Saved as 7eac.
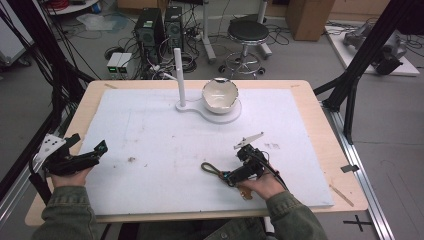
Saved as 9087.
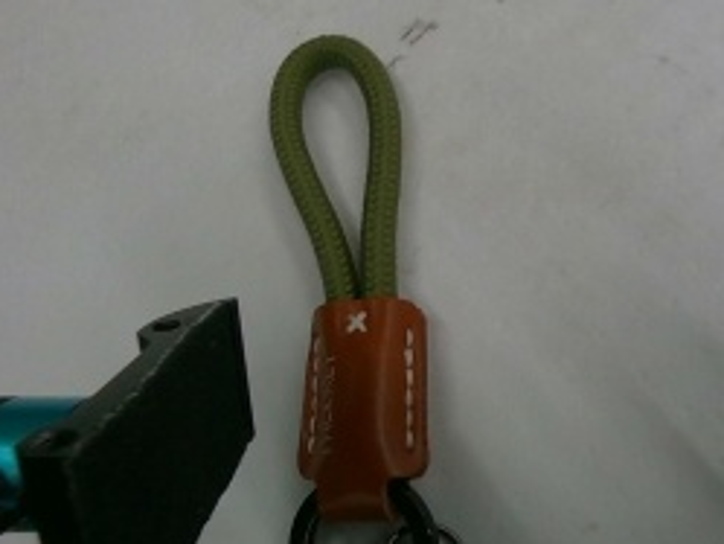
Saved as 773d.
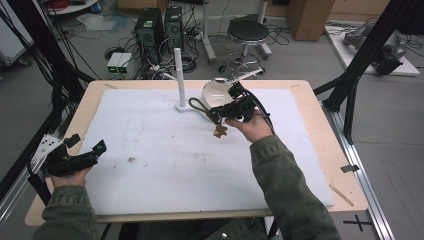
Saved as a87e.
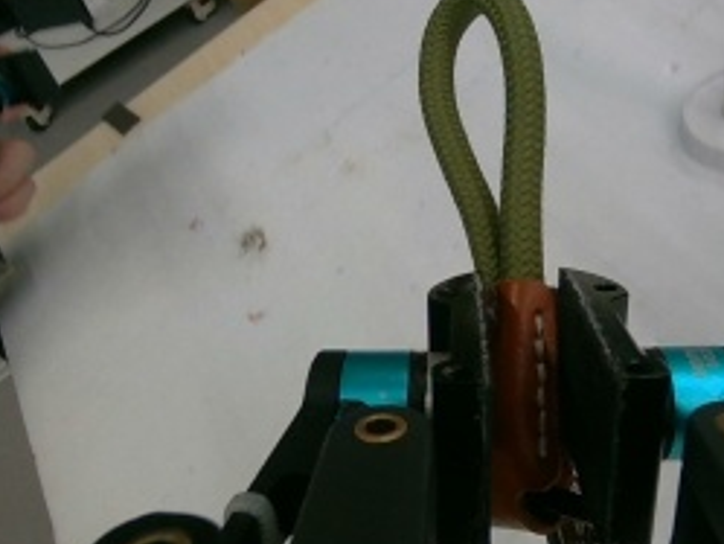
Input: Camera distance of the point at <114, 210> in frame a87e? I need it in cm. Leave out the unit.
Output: 47.1
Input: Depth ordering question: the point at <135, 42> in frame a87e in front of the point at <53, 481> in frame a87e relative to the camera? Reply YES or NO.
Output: NO
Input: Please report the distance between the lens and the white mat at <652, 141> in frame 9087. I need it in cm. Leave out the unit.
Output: 12.7
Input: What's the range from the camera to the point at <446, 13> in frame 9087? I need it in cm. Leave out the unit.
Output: 15.4
